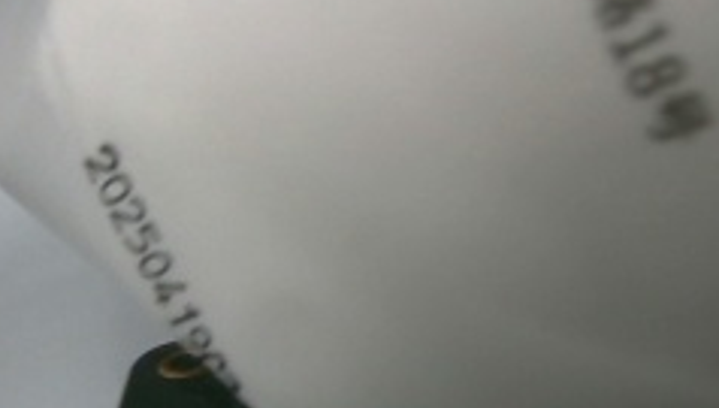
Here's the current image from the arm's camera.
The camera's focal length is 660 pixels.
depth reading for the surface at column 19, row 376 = 19.3 centimetres
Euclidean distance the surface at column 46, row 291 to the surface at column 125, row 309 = 3.5 centimetres
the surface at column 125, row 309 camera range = 19.9 centimetres
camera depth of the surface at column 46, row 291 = 21.6 centimetres
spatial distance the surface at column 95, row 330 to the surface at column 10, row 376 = 2.6 centimetres
